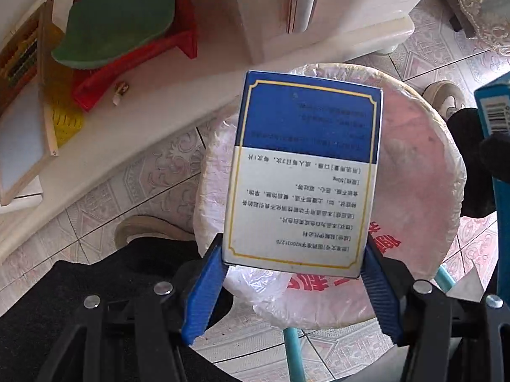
1. I want to know how far the blue-and-white box located at (x=304, y=170) is from the bin located at (x=443, y=183). I need it in centimetres.
Approx. 19.8 centimetres
2. Wider than 10 centimetres? I mean the blue-and-white box. Reply YES or NO.
NO
3. Pick the farther one: the red basket or the bin.
The red basket
